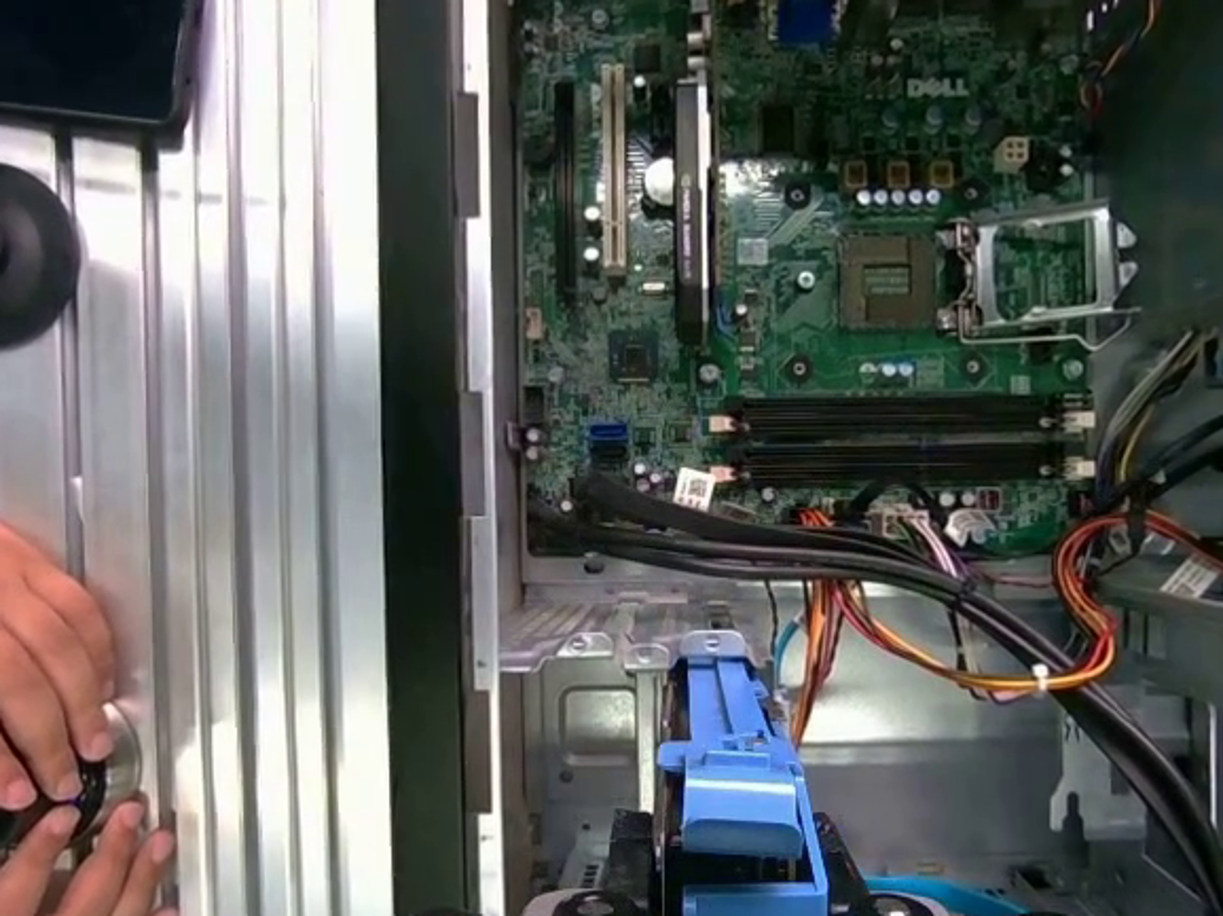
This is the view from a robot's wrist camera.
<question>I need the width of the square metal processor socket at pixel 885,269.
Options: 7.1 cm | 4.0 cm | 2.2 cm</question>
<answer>4.0 cm</answer>
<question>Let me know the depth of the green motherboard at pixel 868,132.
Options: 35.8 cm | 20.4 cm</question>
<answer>35.8 cm</answer>
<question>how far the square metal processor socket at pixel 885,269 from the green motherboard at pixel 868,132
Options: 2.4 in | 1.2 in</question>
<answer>2.4 in</answer>
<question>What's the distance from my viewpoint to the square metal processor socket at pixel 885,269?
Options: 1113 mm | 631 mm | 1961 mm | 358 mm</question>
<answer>358 mm</answer>
